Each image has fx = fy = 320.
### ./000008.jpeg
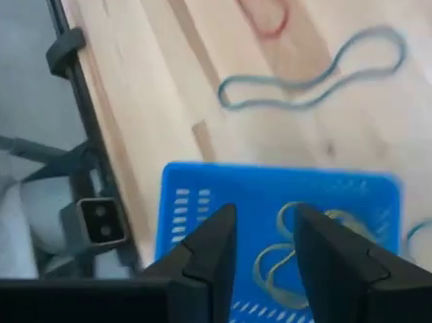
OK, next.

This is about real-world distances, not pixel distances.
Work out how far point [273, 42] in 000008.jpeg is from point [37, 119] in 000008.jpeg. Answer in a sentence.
Point [273, 42] in 000008.jpeg and point [37, 119] in 000008.jpeg sit about 1.679 m from each other.
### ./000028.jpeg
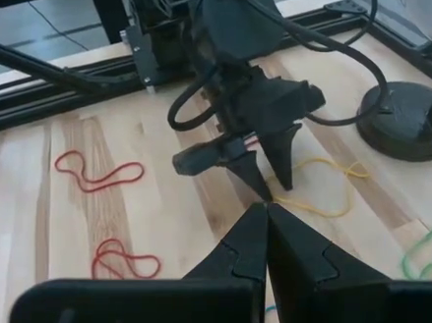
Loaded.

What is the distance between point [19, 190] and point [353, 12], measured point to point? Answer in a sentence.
In the real scene, point [19, 190] and point [353, 12] are separated by 0.638 m, point to point.
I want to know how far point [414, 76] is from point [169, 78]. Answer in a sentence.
The direct distance between point [414, 76] and point [169, 78] works out to 0.395 m.
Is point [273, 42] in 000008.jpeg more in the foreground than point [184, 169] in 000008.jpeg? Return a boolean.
false
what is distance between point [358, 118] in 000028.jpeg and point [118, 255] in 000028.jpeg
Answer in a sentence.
The direct distance between point [358, 118] in 000028.jpeg and point [118, 255] in 000028.jpeg works out to 0.331 m.
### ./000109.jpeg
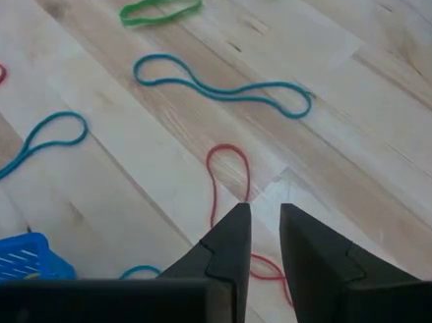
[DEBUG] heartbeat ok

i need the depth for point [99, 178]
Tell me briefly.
The scene depth at point [99, 178] is 0.244 m.
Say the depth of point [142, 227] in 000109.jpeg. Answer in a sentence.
The z-distance from the camera to point [142, 227] in 000109.jpeg is 0.228 m.
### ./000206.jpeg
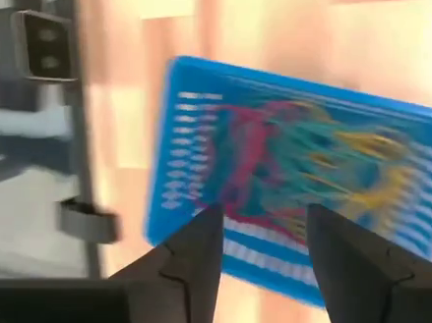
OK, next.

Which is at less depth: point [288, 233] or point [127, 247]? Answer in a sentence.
Checking point [288, 233] against point [127, 247], the one with less depth is point [288, 233].
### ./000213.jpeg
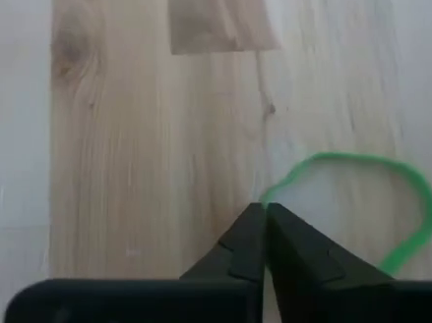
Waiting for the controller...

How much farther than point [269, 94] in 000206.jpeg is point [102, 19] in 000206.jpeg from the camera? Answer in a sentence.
The depth gap between point [269, 94] in 000206.jpeg and the farther point [102, 19] in 000206.jpeg is 0.040 m.
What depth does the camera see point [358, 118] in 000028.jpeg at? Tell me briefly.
The scene depth at point [358, 118] in 000028.jpeg is 0.398 m.
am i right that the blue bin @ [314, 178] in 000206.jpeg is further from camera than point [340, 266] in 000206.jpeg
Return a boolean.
true
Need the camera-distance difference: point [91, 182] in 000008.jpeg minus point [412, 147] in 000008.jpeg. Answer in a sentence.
The depth gap between point [412, 147] in 000008.jpeg and the farther point [91, 182] in 000008.jpeg is 0.101 m.
